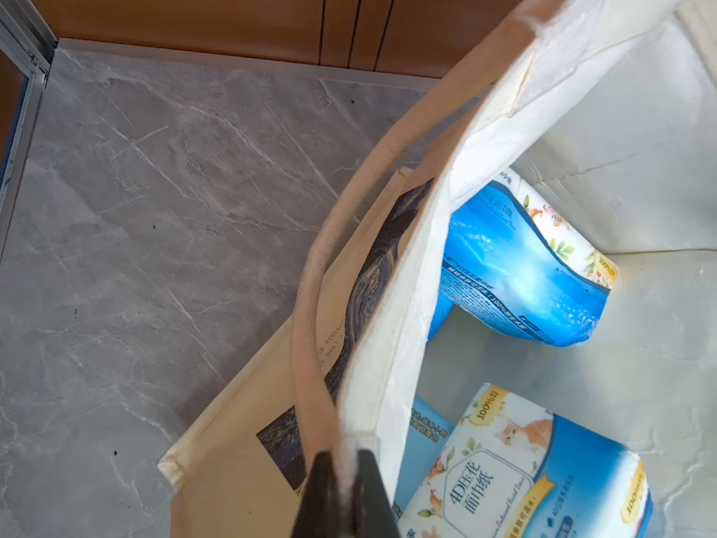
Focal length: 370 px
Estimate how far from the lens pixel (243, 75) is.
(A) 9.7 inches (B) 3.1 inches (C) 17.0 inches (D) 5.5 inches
(C)
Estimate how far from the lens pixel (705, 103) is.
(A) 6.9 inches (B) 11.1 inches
(A)
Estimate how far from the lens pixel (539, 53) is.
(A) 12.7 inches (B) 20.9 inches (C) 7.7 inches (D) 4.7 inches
(D)
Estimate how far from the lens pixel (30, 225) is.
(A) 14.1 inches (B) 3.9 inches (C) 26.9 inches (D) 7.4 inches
(A)
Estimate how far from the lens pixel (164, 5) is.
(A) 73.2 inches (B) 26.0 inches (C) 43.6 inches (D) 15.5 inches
(D)
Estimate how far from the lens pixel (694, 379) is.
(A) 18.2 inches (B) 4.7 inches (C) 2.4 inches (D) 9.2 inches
(D)
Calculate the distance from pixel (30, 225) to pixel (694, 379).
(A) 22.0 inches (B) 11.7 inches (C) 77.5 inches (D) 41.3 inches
(A)
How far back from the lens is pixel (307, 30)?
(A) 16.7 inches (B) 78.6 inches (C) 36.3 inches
(A)
